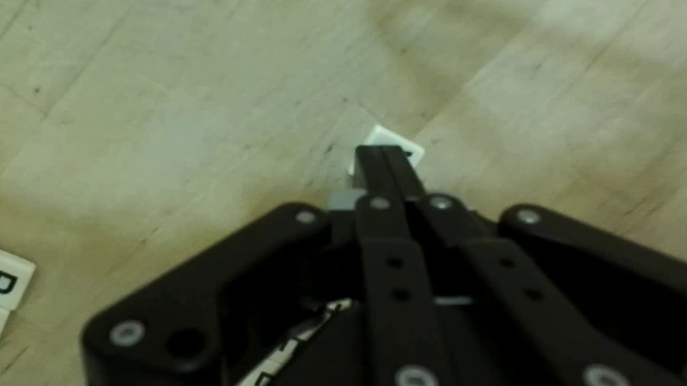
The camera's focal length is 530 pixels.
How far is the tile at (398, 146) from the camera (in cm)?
18.3
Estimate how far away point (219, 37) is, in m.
0.158
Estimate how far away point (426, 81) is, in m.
0.167
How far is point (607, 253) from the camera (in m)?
0.106
